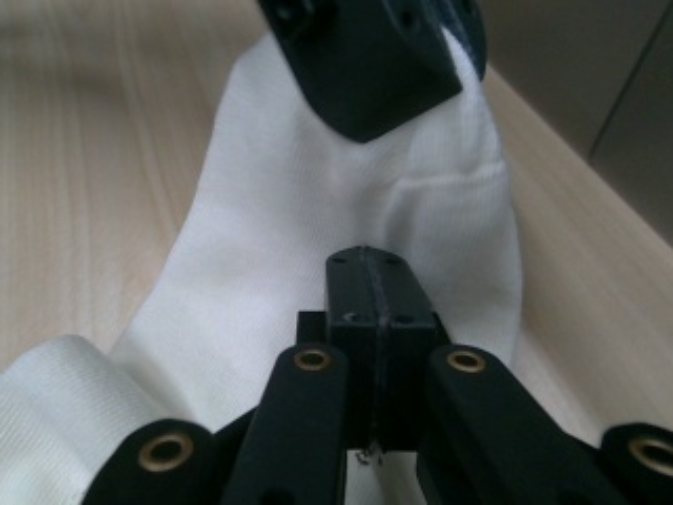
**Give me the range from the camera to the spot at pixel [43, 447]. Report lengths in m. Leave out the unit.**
0.081

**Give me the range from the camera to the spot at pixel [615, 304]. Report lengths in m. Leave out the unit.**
0.114

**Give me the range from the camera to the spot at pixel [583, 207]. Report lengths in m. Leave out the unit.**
0.128

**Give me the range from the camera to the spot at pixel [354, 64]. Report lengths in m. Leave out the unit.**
0.066

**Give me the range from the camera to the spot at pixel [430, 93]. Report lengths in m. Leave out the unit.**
0.063

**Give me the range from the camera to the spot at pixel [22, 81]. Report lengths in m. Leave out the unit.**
0.177

